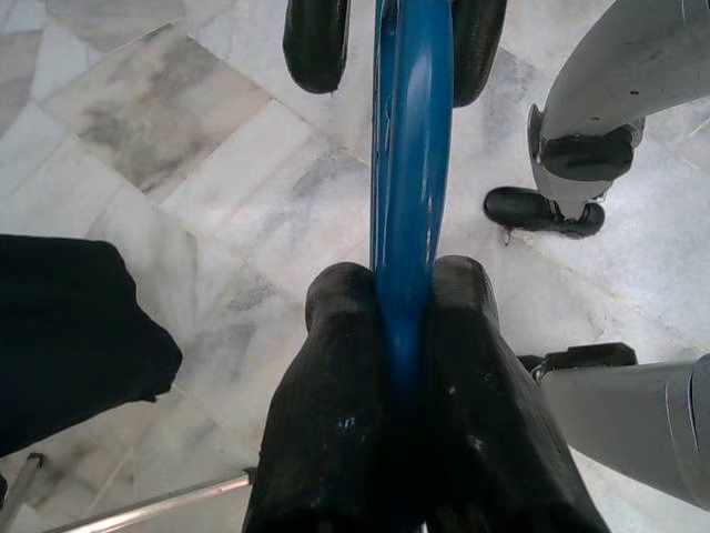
Which one is closer up, the spot at pixel <271, 413> or the spot at pixel <235, 344>?
=> The spot at pixel <271, 413>.
Does the spot at pixel <292, 247> lie beyond 64cm of the camera?
=> Yes.
The spot at pixel <637, 39> or the spot at pixel <418, 140>: which one is nearer the camera?
=> The spot at pixel <418, 140>.
